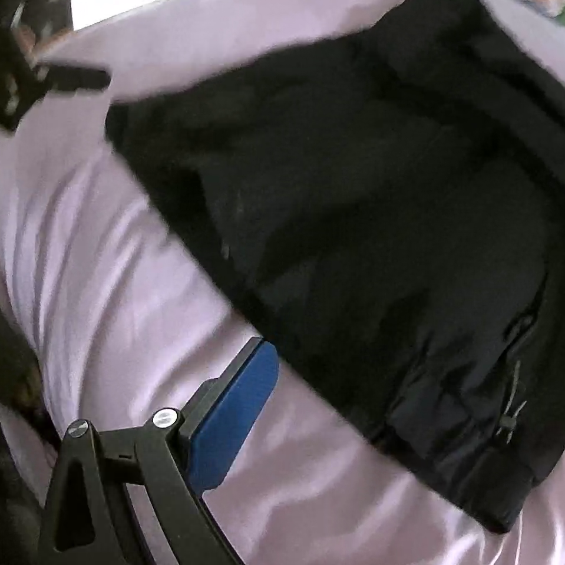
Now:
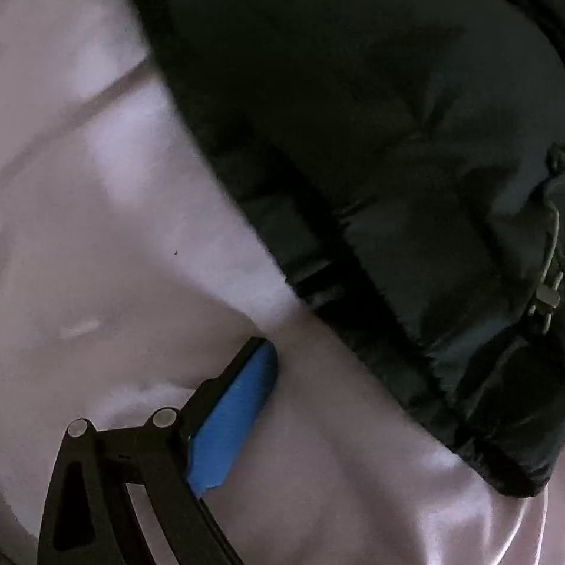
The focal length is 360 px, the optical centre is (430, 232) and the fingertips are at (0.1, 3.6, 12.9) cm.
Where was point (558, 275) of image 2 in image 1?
[519, 405]
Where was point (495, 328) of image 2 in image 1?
[473, 445]
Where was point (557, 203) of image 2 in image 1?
[519, 358]
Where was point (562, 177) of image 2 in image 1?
[524, 336]
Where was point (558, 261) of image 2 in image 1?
[521, 396]
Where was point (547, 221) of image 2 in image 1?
[507, 375]
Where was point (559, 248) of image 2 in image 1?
[522, 387]
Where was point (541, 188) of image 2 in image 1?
[505, 355]
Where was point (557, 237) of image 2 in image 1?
[517, 381]
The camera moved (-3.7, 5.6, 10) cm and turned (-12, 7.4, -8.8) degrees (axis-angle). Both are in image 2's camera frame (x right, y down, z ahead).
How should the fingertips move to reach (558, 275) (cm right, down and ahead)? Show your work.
Match in image 1: (519, 405)
Lens distortion: large, but it mostly cancels out here
Without the rotation = (519, 405) rotated by (12, -7.4, 8.8) degrees = (447, 324)
Disparity in x = 447 - 558 = -111 px
Pixels from centre = 447 - 430 = 17 px
Depth = (focal length * move right - pixels from centre * move ahead) / disparity = (360 * (-3.7) - 17 * 10) / (-111) = (-1332 - 170) / (-111) = -1502 / (-111) = 13.5 cm
Right of the camera ≈ 5.1 cm
Down from the camera ≈ 1.7 cm
Offset = (right, down, depth) - fingertips = (5.1, 1.7, 13.5) - (0.1, 3.6, 12.9) = (5.0, -1.9, 0.6) cm
Between the fingers? maybe
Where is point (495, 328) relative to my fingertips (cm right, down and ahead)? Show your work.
Match in image 1: (473, 445)
Lens distortion: large, but it mostly cancels out here
Without the rotation = (473, 445) rotated by (12, -7.4, 8.8) degrees = (400, 353)
Disparity in x = 400 - 495 = -95 px
Pixels from centre = 400 - 430 = -30 px
Depth = (focal length * move right - pixels from centre * move ahead) / disparity = (360 * (-3.7) - (-30) * 10) / (-95) = (-1332 - (-300)) / (-95) = -1032 / (-95) = 10.9 cm
Right of the camera = (x - centre x) * depth / focal length = (495 - 430) * 10.9 / 360 = 2.0 cm
Down from the camera = (y - centre y) * depth / focal length = (328 - 232) * 10.9 / 360 = 2.9 cm
Offset = (right, down, depth) - fingertips = (2.0, 2.9, 10.9) - (0.1, 3.6, 12.9) = (1.9, -0.7, -2.0) cm
Between the fingers? maybe
